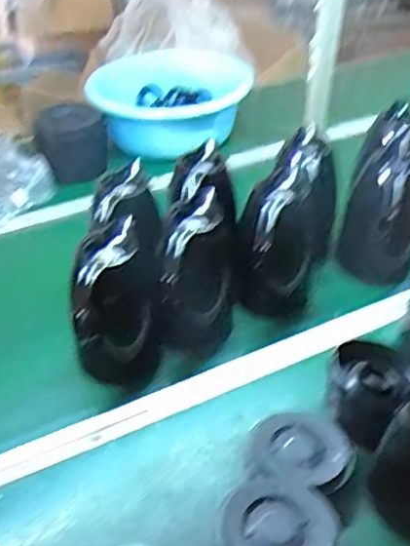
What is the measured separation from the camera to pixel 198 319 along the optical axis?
888 millimetres

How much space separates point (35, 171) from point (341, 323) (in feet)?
2.210

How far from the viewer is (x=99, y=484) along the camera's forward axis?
2.313 ft

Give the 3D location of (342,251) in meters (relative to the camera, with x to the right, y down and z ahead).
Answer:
(0.246, -0.038, 1.088)

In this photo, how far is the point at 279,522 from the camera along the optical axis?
589mm

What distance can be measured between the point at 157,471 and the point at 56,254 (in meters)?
0.491

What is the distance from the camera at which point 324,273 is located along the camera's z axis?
3.315ft

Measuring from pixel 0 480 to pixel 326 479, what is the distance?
39.9 cm

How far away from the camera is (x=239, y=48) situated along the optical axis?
195.0 centimetres

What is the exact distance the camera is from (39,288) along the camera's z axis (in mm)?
1007

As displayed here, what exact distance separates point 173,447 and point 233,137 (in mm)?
898

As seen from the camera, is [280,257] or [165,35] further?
[165,35]

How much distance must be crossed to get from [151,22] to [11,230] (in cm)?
127.6

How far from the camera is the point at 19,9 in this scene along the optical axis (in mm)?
2557

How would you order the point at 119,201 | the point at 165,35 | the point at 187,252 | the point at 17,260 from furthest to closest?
the point at 165,35, the point at 17,260, the point at 119,201, the point at 187,252

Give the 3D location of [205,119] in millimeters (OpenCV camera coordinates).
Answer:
(1, -342, 1363)

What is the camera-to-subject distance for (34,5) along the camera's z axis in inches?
100.09

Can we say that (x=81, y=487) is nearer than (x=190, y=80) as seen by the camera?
Yes

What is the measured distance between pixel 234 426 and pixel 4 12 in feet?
8.077

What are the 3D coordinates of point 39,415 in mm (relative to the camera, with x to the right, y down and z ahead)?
(-227, 195, 782)

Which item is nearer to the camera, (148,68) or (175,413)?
(175,413)

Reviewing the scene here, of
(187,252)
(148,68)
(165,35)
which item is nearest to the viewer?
(187,252)

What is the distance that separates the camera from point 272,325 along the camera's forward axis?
973mm
